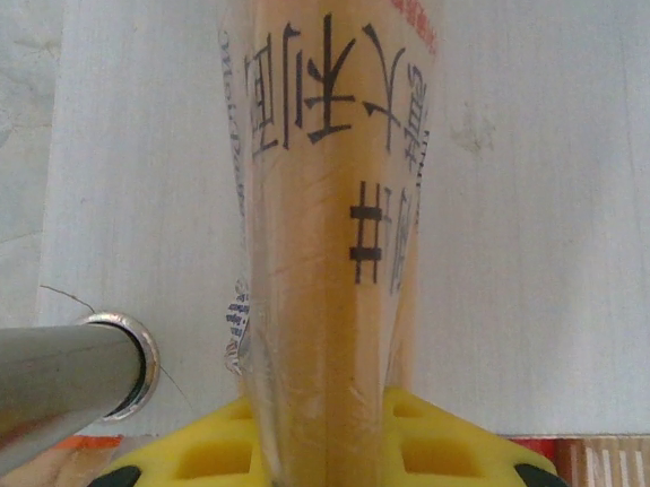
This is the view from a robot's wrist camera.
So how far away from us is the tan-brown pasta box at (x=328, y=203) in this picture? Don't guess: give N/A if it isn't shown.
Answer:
55 millimetres
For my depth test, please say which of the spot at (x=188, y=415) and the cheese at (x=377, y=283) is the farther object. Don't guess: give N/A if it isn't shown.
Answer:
N/A
